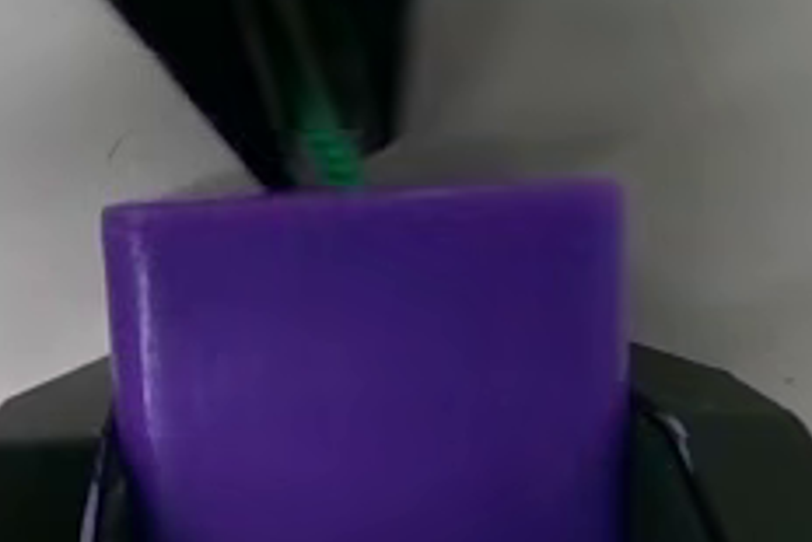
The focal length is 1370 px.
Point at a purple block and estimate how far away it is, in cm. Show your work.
Location: (369, 382)
Edge pixels: (124, 453), (621, 433)
Span in pixels = sqrt((621 - 124)^2 + (453 - 433)^2) = 497 px
Actual span: about 2.8 cm
Distance from the camera = focal length * actual span / span in pixels = 1370 * 2.8 / 497 = 7.7 cm
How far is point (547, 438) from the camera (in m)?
0.075
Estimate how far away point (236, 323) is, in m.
0.075
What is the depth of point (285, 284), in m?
0.075
